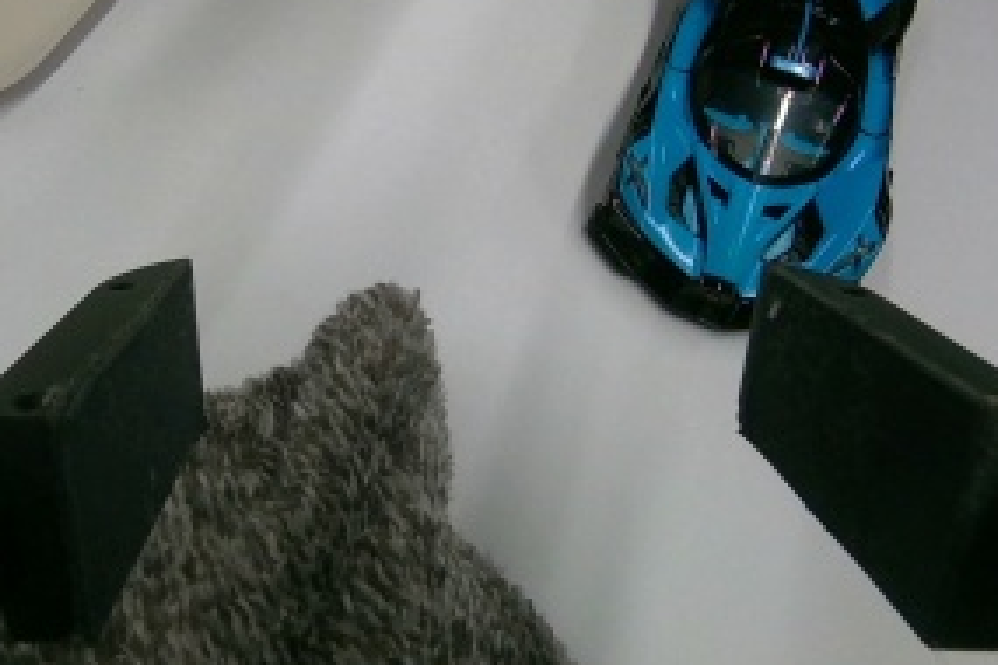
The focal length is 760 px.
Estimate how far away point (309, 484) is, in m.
0.124
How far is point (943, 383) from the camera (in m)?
0.064
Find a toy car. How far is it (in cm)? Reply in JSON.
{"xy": [747, 187], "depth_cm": 19.0}
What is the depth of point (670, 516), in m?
0.167
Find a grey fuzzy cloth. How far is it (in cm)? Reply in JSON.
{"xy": [309, 572], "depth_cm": 11.4}
